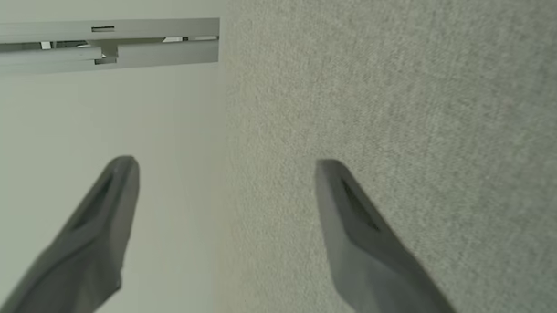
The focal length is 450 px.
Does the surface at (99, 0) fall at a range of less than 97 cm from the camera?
yes

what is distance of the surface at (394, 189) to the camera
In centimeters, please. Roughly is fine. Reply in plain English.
The surface at (394, 189) appears at a camera distance of 17 cm.

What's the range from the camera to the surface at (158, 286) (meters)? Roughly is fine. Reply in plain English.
The distance from the camera to the surface at (158, 286) is 1.00 m.

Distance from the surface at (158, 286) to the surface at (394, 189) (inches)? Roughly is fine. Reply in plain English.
The actual distance between the surface at (394, 189) and the surface at (158, 286) is close to 37 in.

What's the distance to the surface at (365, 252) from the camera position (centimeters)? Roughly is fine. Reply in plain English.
The depth of the surface at (365, 252) is 8 cm.

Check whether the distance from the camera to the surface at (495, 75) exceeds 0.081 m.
yes

